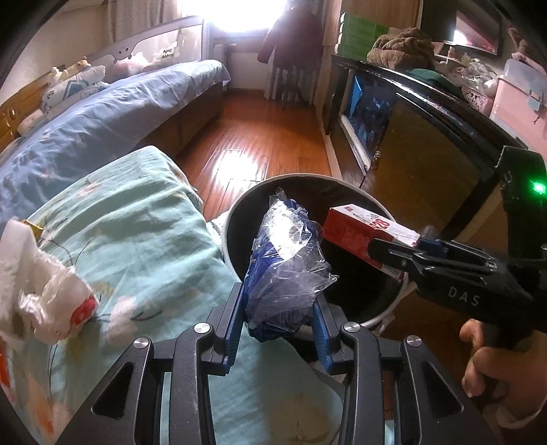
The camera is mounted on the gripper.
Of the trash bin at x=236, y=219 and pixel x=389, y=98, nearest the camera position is the trash bin at x=236, y=219.
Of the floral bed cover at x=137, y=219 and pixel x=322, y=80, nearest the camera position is the floral bed cover at x=137, y=219.
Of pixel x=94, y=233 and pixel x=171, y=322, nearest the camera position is pixel x=171, y=322.
